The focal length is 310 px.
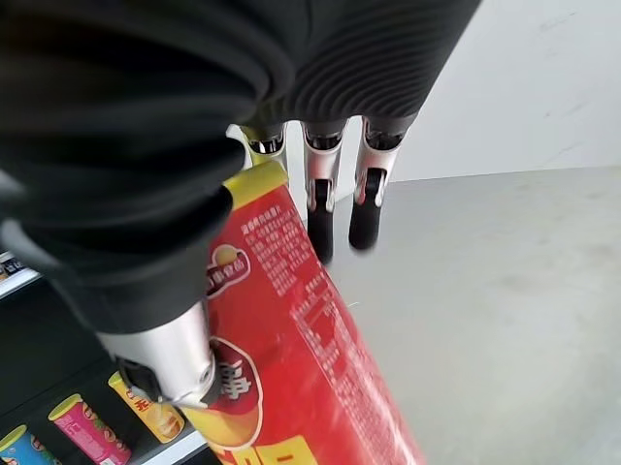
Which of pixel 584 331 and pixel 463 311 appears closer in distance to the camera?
pixel 584 331

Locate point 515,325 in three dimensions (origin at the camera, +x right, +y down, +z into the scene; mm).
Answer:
(198, 70, 278)

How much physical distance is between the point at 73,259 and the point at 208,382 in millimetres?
47

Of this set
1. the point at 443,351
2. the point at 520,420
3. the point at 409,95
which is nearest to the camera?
the point at 409,95

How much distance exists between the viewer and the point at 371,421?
0.324 feet

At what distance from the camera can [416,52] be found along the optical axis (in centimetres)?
6.1

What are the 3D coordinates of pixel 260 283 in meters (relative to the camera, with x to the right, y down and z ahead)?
(-0.010, 0.010, 0.089)

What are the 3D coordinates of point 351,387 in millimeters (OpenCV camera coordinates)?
(18, 44, 97)

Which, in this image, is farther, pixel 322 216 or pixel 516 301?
pixel 516 301

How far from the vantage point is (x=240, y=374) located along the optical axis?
3.36 inches

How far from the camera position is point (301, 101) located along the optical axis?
7.2cm

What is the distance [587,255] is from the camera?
313mm

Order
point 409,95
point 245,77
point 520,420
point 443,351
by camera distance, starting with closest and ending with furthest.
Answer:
1. point 245,77
2. point 409,95
3. point 520,420
4. point 443,351

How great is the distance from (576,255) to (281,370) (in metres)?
0.379

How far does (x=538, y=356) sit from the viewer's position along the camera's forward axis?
24.3 cm

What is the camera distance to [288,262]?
3.71 inches

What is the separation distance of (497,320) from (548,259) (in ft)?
0.354

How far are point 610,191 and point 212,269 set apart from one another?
53.1cm

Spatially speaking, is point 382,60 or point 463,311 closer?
point 382,60

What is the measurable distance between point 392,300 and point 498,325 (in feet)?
0.403

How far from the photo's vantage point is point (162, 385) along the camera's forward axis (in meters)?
0.065

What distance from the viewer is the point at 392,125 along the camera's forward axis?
0.299 ft

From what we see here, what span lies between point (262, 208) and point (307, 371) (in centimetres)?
5.0
